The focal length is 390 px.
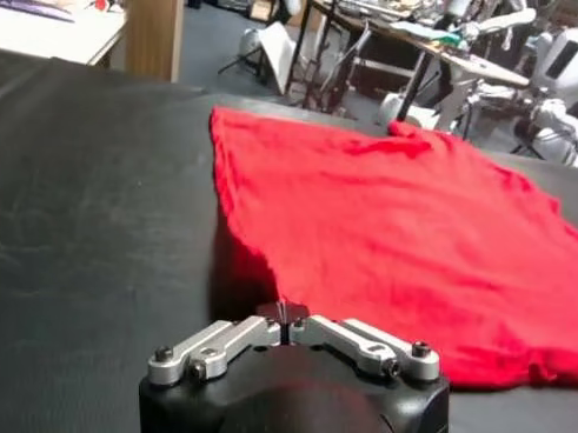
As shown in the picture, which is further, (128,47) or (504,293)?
(128,47)

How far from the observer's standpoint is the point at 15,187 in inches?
12.65

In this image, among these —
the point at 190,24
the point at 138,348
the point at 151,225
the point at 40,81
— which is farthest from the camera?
the point at 190,24

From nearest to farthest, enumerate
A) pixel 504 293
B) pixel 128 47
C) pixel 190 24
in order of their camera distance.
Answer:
pixel 504 293, pixel 128 47, pixel 190 24

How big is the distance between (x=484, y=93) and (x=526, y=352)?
2148 millimetres

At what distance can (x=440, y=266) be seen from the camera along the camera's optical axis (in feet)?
1.26

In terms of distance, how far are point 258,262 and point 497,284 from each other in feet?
0.80

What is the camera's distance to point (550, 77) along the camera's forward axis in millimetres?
1882

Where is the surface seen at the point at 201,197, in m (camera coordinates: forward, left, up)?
(0.386, 0.088, 0.019)

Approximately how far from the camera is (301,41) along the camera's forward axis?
10.627 ft

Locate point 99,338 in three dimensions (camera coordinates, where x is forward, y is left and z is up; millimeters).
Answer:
(236, 120, -77)

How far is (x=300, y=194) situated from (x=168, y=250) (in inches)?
6.69

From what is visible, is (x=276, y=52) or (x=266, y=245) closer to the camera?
(x=266, y=245)

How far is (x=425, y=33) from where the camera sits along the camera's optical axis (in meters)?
1.87

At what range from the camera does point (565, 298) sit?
409mm

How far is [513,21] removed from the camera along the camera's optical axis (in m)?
2.50

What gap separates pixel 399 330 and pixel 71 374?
22.9 centimetres

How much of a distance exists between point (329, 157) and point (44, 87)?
1.255 feet

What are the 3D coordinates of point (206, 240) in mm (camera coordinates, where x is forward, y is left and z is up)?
(336, 73, -21)

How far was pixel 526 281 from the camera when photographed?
1.351ft

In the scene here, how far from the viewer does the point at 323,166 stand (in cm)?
49.2

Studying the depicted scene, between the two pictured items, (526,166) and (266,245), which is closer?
(266,245)

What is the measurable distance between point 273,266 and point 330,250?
0.07 metres
